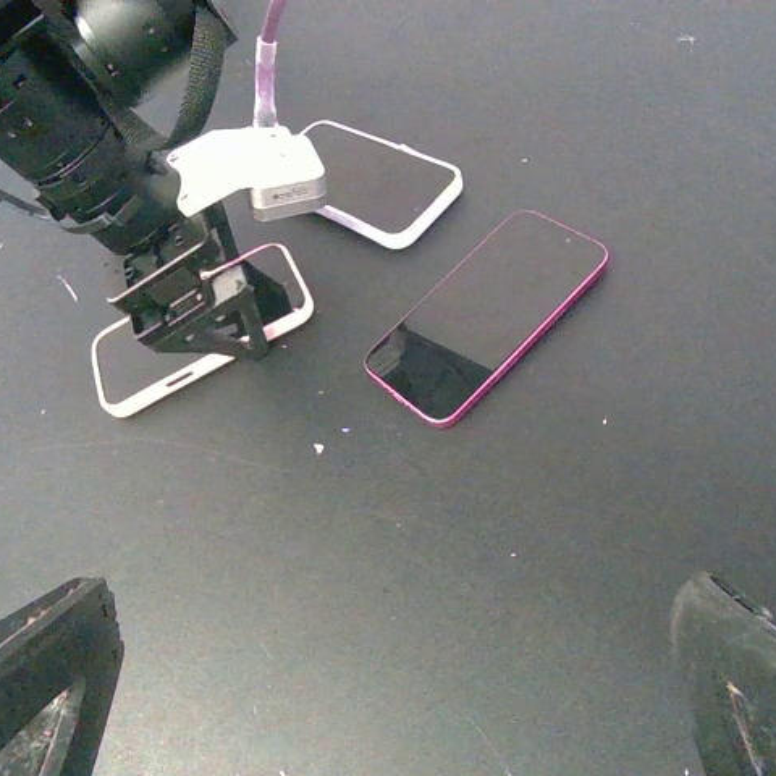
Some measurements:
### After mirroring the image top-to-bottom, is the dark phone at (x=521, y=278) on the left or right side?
Right.

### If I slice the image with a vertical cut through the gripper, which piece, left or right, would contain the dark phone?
Right.

